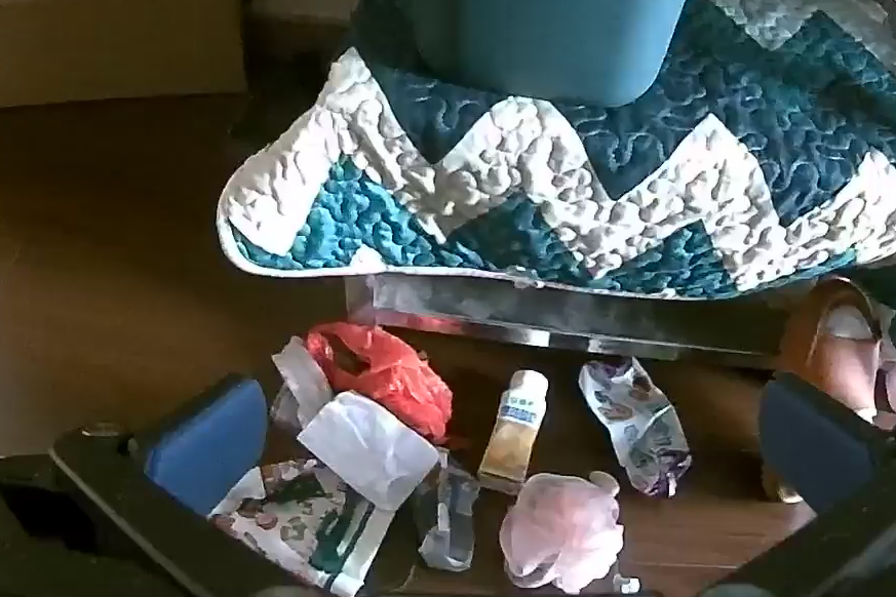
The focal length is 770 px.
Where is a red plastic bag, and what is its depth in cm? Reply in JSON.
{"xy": [382, 369], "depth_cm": 76.6}
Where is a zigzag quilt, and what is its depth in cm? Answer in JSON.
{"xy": [625, 169], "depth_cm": 57.7}
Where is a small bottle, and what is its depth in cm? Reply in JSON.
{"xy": [516, 426], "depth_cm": 76.3}
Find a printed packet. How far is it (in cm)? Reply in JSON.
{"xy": [308, 522], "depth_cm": 67.7}
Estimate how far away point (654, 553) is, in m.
0.73
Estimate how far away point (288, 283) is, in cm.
90.0
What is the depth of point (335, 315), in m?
0.88
